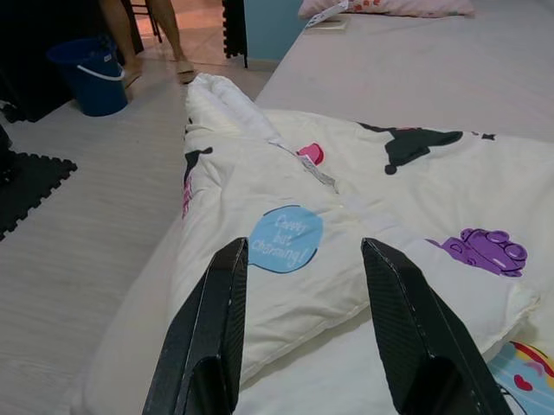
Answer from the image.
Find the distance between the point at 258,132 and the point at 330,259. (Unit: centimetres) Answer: 33.6 centimetres
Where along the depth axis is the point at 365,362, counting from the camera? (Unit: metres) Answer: 0.292 metres
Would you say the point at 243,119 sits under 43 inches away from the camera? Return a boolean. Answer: true
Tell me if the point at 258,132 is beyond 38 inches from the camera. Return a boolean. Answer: false
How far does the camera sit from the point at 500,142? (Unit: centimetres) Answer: 60.9 centimetres
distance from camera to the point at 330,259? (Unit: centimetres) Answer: 35.5 centimetres
